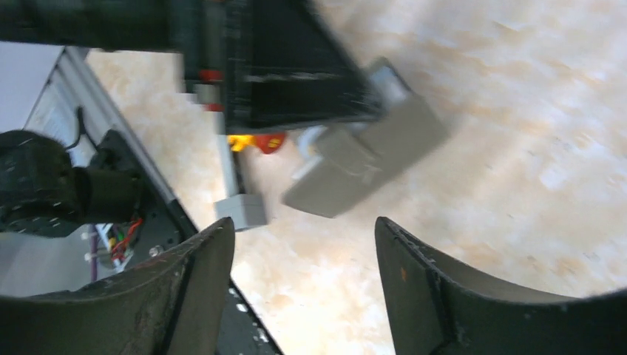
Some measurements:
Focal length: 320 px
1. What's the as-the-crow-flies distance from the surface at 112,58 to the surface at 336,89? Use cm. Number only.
42.9
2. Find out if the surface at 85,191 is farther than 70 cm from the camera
no
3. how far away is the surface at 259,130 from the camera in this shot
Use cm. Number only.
14.3
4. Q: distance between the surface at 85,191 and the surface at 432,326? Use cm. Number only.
35.5
